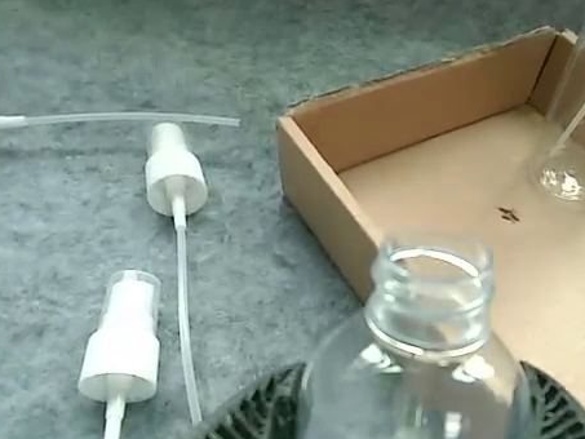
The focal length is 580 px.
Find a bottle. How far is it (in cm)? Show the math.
Location: (415, 407)
Endpoints: (300, 400), (530, 417)
Size in the image = sqrt((530 - 300)^2 + (417 - 400)^2) = 231 px
Physical size: about 4.3 cm
Depth = focal length * physical size / size in the image = 580 * 4.3 / 231 = 10.8 cm
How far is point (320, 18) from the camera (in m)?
0.347
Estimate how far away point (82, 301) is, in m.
0.217
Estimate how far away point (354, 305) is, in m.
0.230
